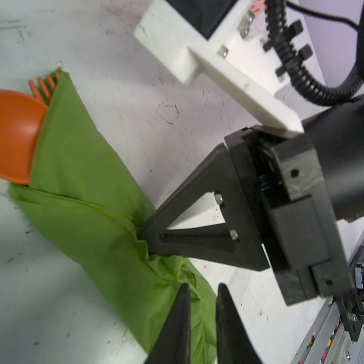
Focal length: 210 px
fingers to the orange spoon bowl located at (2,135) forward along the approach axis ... 4.0 cm
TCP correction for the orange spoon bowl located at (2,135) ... left by 10.0 cm / up by 6.0 cm
